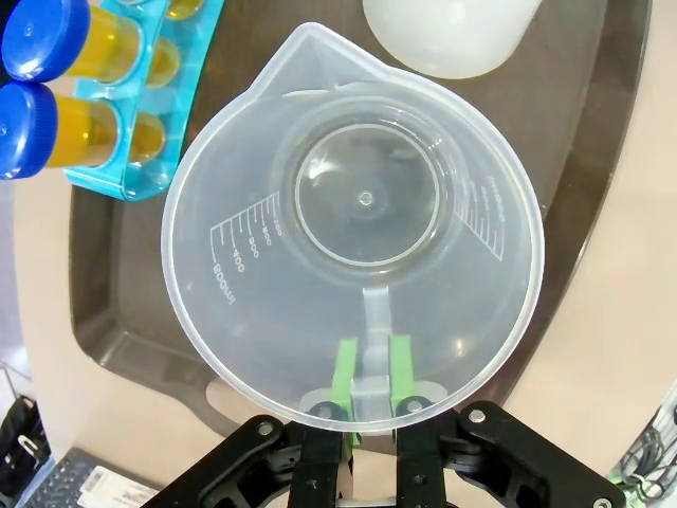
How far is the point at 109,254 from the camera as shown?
220 mm

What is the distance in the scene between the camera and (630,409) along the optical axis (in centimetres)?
26.5

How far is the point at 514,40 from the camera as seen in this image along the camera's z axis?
147 mm

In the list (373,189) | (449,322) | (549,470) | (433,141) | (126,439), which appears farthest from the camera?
(126,439)

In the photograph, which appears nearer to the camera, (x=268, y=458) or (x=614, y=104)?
(x=268, y=458)

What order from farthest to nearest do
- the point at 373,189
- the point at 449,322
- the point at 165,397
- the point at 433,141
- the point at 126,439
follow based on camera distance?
the point at 126,439 > the point at 165,397 > the point at 373,189 > the point at 433,141 > the point at 449,322

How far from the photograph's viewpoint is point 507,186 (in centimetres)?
8.8

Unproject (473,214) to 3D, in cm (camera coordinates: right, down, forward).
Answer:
(5.0, -1.7, 13.8)

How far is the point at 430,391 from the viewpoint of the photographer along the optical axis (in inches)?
3.97

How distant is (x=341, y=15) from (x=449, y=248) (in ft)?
0.429

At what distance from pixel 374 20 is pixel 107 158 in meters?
0.139

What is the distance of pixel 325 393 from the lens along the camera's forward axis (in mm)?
107

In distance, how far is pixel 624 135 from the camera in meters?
0.160

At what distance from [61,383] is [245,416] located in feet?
0.596

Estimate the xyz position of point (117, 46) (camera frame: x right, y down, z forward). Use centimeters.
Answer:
(-8.7, -8.3, 11.5)

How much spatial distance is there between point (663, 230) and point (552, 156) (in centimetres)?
12.1

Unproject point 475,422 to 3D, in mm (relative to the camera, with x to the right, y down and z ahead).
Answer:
(37, 45, 96)

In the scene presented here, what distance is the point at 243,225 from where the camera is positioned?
0.136 metres

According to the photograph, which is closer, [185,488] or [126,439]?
[185,488]

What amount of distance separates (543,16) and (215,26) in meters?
0.181

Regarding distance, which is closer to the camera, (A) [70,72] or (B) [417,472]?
(B) [417,472]

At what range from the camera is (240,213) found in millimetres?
131

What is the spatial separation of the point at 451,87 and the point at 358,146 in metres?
0.062
